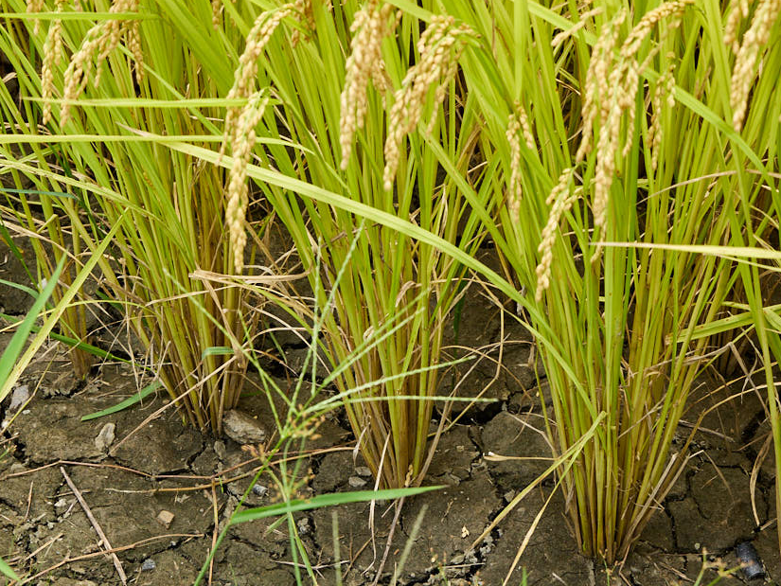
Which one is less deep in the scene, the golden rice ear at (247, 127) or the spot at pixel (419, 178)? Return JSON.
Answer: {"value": "golden rice ear at (247, 127)"}
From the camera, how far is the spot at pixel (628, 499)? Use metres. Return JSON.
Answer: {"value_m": 1.60}
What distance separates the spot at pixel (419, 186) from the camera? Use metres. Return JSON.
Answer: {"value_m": 1.51}
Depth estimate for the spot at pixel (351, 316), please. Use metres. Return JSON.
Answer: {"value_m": 1.63}
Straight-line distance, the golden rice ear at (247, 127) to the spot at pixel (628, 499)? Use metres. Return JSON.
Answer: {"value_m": 0.73}
